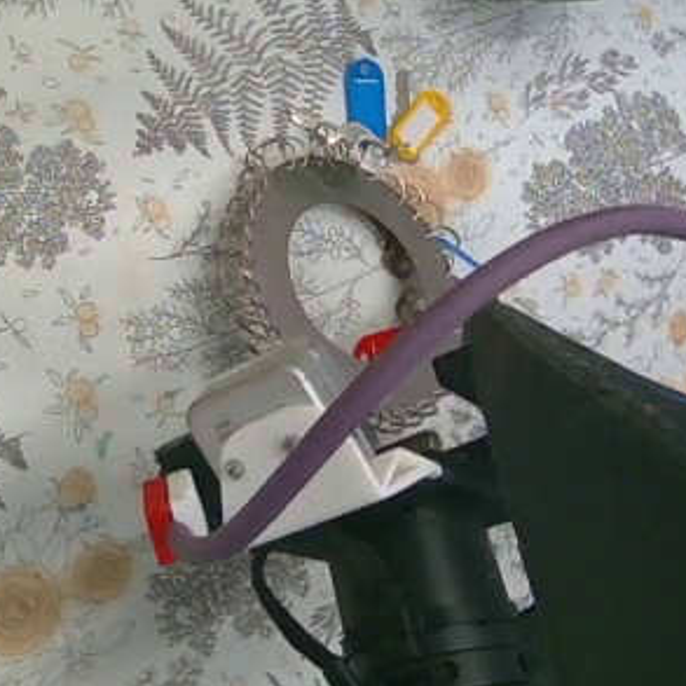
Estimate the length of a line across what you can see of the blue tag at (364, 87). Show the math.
Real span ≈ 3.8 cm
Opposite edges: (362, 59), (368, 129)
Apparent span = √((368 − 362)² + (129 − 59)²) = 70 px
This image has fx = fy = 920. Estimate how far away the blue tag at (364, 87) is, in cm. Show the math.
Depth = focal length × real span / apparent span = 920 × 3.8 / 70 = 49.9 cm
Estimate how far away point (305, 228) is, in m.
0.483
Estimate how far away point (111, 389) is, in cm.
43.1
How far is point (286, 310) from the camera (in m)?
0.469
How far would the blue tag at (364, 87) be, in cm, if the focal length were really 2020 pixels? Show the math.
Depth = focal length × real span / apparent span = 2020 × 3.8 / 70 = 109.7 cm
